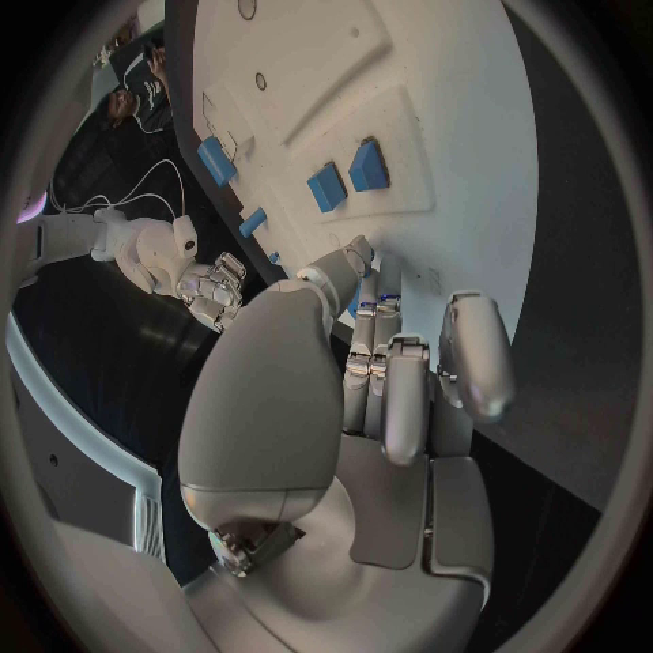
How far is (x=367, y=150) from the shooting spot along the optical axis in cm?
7.6

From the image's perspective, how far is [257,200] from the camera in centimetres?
22.1

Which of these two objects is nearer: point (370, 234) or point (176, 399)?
point (370, 234)

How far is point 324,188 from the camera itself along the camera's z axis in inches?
4.20

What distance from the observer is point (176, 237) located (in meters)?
0.23

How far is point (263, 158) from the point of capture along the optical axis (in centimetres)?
16.3

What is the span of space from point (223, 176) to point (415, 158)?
0.853ft

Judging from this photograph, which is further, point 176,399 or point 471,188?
point 176,399

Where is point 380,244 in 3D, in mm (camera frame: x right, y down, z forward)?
(41, -53, 138)

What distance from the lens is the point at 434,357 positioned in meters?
0.18

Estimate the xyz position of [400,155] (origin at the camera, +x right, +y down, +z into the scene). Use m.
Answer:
(0.036, -0.069, 0.074)

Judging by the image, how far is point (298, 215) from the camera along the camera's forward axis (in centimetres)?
19.6

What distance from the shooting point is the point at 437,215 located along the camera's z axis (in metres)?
0.09

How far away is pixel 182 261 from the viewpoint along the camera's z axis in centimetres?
25.2

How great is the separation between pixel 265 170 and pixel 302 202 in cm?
6.7

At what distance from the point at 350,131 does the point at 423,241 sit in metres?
0.07

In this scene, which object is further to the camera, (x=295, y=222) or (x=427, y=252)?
(x=295, y=222)

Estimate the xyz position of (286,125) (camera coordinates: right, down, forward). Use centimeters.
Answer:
(-3.2, -12.1, 10.5)

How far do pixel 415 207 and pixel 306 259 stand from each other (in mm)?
183

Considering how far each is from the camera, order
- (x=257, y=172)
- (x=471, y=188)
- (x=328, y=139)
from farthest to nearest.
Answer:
(x=257, y=172)
(x=328, y=139)
(x=471, y=188)

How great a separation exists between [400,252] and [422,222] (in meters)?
0.03

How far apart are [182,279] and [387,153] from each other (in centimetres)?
33.2

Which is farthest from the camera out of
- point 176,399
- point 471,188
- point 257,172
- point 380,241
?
point 176,399
